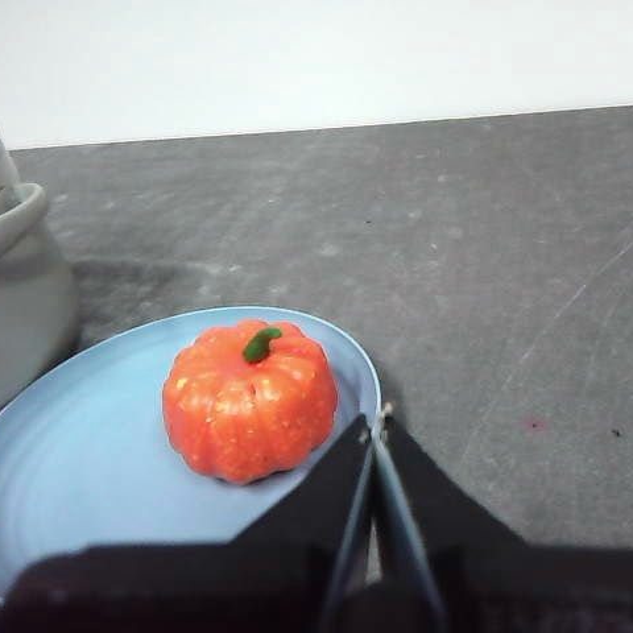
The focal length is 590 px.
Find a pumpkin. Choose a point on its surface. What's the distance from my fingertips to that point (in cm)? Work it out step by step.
Where the fingertips would meet: pixel (374, 429), depth: about 13.4 cm
Pumpkin: pixel (249, 402), depth: about 25.6 cm
Forward = object depth - fingertip depth = 25.6 - 13.4 = 12.2 cm
Right of the fingertips: about -5.4 cm
Down from the fingertips: about 1.2 cm
Total distance = sqrt(forward^2 + right^2 + down^2) = sqrt(12.2^2 + (-5.4)^2 + 1.2^2) = 13.4 cm
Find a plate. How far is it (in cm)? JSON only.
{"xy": [87, 450], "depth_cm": 31.5}
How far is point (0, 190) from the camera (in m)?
0.314
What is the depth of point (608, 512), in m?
0.252
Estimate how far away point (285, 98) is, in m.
0.775
